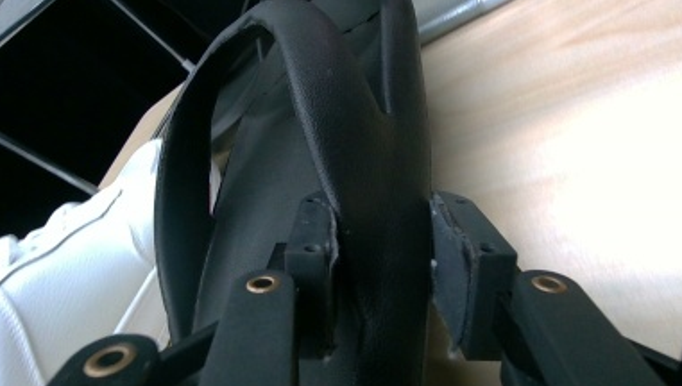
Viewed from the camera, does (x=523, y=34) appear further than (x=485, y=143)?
Yes

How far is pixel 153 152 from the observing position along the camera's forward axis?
304 mm

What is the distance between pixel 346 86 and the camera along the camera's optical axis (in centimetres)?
10.1

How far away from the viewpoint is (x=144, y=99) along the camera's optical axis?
5.275 feet

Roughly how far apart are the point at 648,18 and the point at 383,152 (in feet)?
0.447

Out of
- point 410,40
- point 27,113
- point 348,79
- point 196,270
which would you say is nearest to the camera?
point 348,79

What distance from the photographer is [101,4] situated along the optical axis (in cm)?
140.2

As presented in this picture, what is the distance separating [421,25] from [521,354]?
0.220 metres

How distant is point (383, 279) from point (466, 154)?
106 mm

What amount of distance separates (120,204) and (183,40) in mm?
1562

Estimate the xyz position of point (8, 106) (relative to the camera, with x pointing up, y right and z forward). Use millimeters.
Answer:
(273, -1047, 1245)

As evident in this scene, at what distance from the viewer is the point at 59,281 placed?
0.693 ft

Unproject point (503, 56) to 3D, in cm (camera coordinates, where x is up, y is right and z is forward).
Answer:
(6.9, 8.2, 19.3)

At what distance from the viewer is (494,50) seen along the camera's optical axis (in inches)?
7.87

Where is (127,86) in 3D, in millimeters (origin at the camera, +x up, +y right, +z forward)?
(424, -847, 1565)

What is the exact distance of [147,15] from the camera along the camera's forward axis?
150.4 cm

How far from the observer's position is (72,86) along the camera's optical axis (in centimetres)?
140.9

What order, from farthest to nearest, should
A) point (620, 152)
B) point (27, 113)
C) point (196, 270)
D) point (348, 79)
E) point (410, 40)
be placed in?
point (27, 113) > point (196, 270) > point (410, 40) > point (620, 152) > point (348, 79)

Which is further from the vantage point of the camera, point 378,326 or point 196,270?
point 196,270

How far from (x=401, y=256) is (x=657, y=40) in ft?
0.456

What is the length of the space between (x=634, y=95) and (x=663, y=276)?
0.228 feet

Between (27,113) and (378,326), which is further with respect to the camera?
(27,113)

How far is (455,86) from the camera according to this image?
0.670ft
